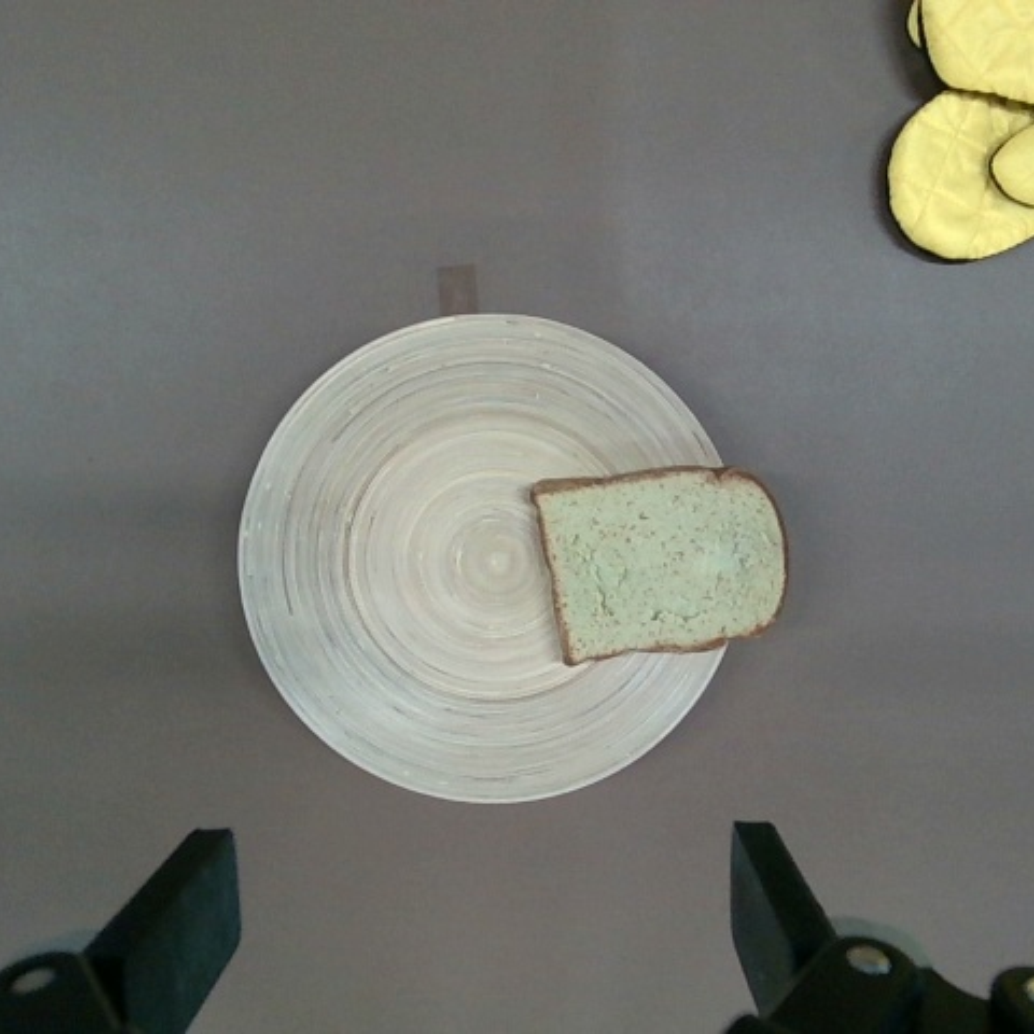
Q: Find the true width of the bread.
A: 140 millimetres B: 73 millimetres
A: A
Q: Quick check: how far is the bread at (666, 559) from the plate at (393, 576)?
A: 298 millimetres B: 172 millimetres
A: B
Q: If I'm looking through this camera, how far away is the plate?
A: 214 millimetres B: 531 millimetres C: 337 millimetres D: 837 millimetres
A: B
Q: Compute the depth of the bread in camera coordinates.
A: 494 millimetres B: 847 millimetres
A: A
